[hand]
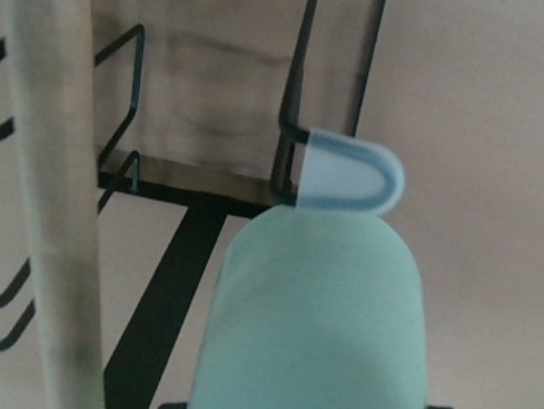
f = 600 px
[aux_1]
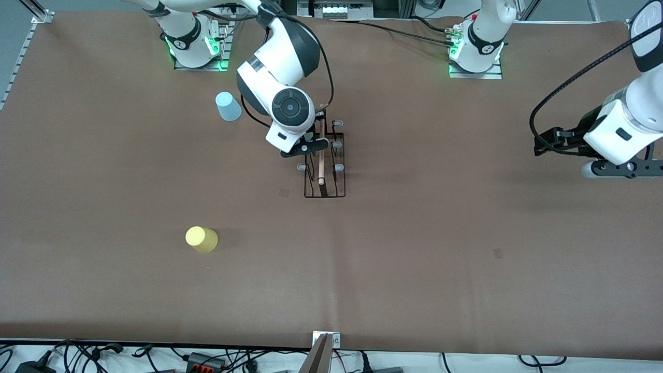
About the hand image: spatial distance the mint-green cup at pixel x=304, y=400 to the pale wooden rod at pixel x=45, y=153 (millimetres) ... 71
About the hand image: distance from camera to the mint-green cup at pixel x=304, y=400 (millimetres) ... 125
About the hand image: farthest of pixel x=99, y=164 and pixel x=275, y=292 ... pixel x=99, y=164
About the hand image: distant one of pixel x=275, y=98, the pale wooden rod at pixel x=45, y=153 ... pixel x=275, y=98
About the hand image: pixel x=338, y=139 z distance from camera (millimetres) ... 133
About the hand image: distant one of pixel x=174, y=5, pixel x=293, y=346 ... pixel x=174, y=5
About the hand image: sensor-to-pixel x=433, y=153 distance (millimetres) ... 293
